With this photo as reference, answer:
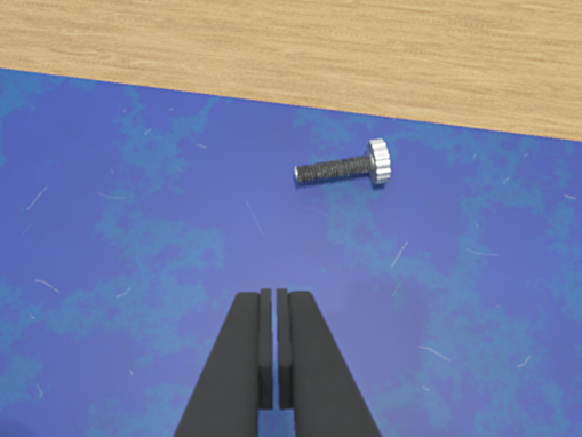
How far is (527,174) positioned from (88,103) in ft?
0.841

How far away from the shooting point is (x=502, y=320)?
0.900 ft

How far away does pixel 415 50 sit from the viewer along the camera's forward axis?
1241 mm

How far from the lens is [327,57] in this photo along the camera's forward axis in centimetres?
123.9

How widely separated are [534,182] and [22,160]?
0.290 m

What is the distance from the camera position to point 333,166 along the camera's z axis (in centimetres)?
28.4

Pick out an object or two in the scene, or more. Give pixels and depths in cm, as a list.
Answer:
- bolt (350, 166): 28.3 cm

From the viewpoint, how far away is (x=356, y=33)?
125.8cm

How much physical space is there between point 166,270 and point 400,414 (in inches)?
5.42

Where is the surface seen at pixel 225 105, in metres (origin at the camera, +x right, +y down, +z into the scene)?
(-0.039, -0.067, 0.314)

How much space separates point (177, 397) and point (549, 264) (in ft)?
0.658

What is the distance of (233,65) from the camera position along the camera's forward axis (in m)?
1.236

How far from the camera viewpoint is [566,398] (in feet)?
0.863

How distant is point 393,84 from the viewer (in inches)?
47.82

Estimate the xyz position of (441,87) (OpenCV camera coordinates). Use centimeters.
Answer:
(33.9, -29.5, 121.0)
